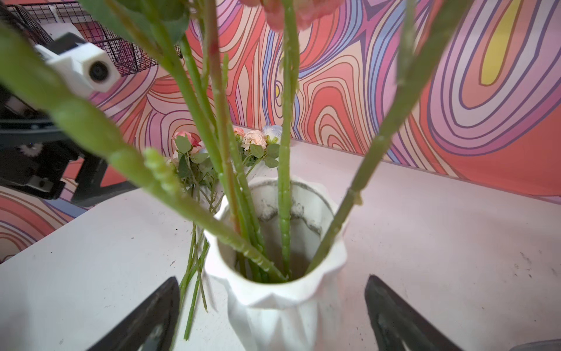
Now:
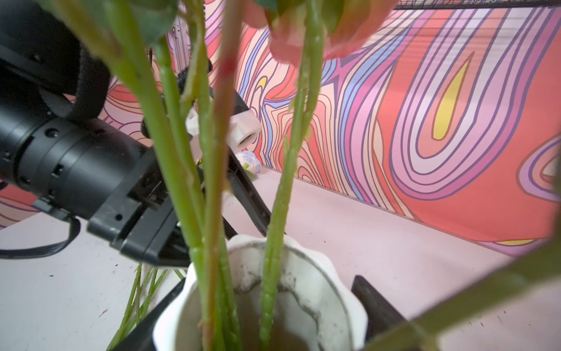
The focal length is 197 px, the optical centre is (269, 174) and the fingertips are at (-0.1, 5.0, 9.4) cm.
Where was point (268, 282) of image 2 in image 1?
[282, 209]
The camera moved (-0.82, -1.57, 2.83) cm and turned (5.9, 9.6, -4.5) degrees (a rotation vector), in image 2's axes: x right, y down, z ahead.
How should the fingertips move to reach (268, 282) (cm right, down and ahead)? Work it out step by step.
Match in image 1: (282, 209)
Lens distortion: small
With the camera's turn undone = (282, 209) rotated by (-5.9, -9.6, 4.5) degrees = (245, 230)
Parallax in y = 230 - 282 = -52 px
Pixels from centre = 230 - 174 = 56 px
Depth = (focal length × move down - pixels from centre × move ahead) / parallax = (197 × (-1.57) - 56 × 2.83) / (-52) = (-309.29 - 158.48) / (-52) = -467.77 / (-52) = 9.0 cm
Right of the camera ≈ 0.0 cm
Down from the camera ≈ 4.6 cm
Offset = (right, down, depth) - fingertips = (0.0, 4.6, 9.0) - (-0.1, 5.0, 9.4) = (0.1, -0.4, -0.4) cm
Would the fingertips close on that exact spot? yes
